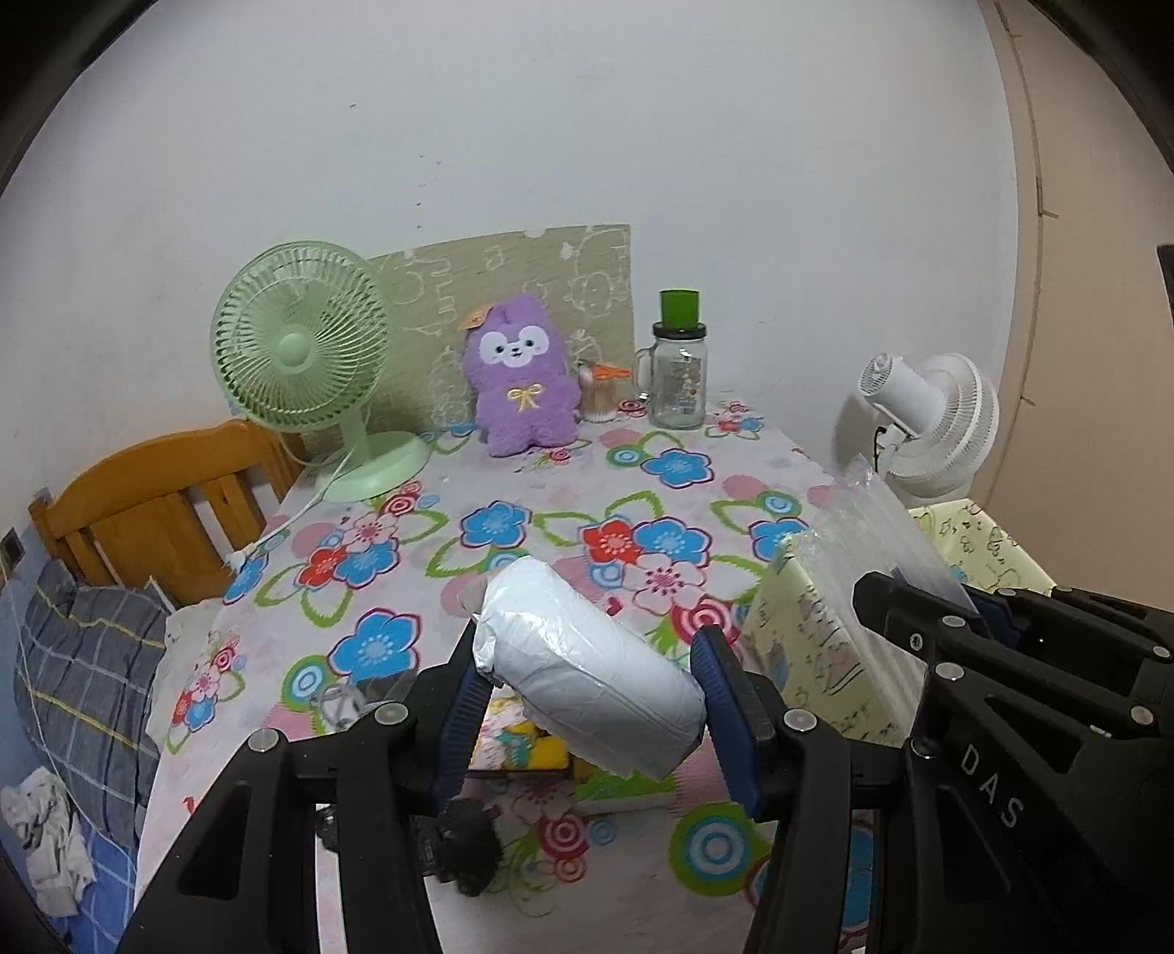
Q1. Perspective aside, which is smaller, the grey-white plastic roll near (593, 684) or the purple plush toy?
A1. the grey-white plastic roll

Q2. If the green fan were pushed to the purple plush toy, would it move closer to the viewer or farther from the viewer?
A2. farther

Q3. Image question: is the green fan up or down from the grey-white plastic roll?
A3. up

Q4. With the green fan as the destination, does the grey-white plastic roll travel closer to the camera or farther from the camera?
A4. farther

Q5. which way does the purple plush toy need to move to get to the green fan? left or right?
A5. left

